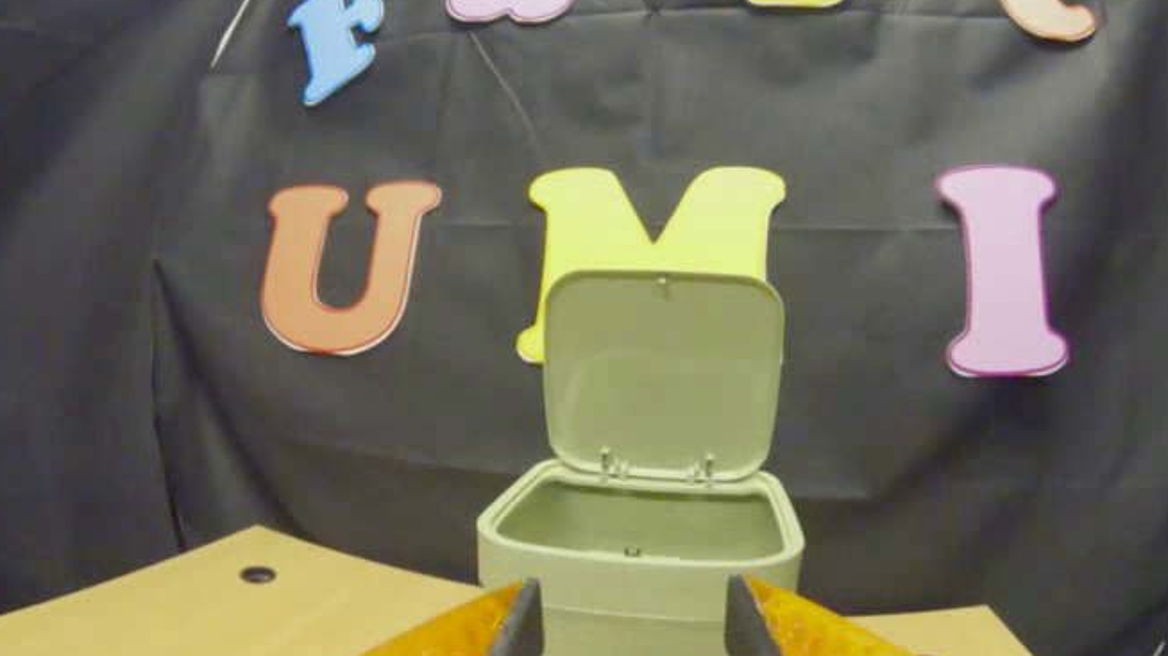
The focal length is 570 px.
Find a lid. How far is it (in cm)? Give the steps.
Pixel: (657, 336)
Edges: (545, 369), (779, 381)
Size in the image = sqrt((779 - 545)**2 + (381 - 369)**2) = 234 px
Physical size ~ 19.9 cm
Distance = focal length * physical size / size in the image = 570 * 19.9 / 234 = 48.5 cm
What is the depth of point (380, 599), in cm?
64.7
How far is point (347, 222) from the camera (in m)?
0.802
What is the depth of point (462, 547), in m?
0.752
